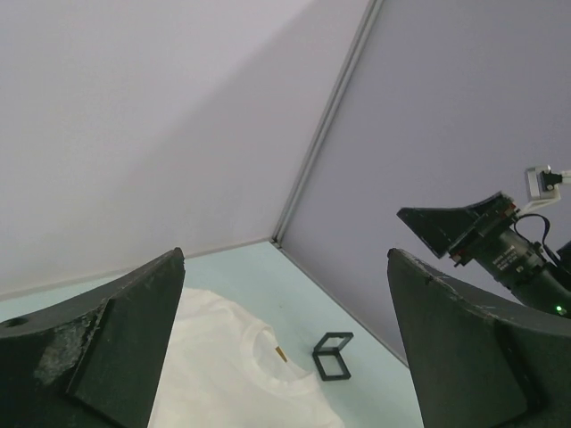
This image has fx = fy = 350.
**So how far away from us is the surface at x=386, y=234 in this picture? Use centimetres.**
Roughly 92.6 centimetres from the viewpoint.

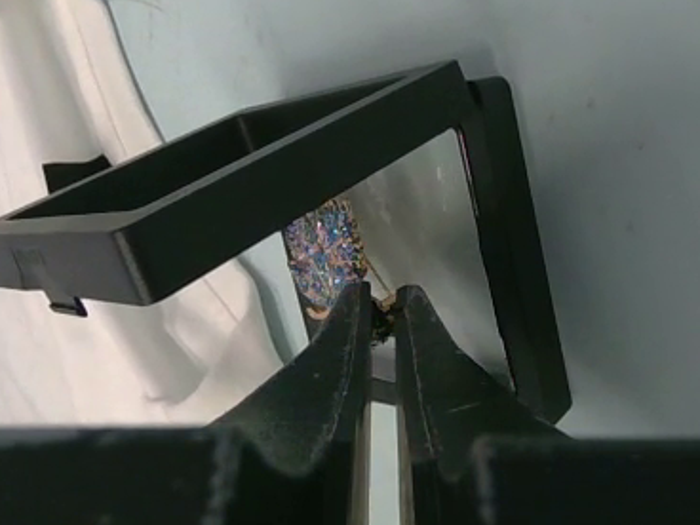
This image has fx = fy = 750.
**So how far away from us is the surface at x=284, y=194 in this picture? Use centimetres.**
Roughly 10.3 centimetres from the viewpoint.

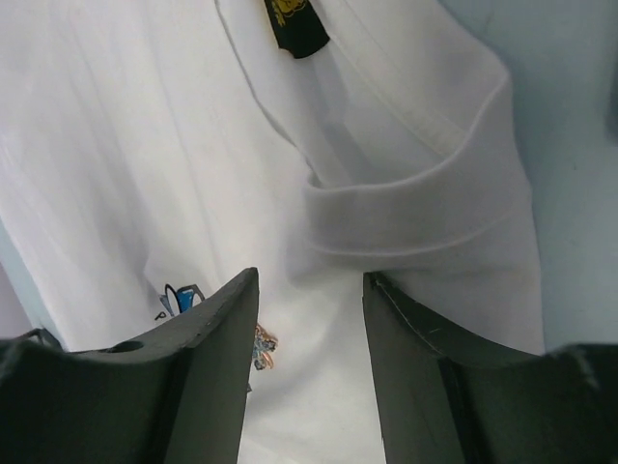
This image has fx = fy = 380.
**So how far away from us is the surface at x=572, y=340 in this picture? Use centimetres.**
Roughly 10.7 centimetres from the viewpoint.

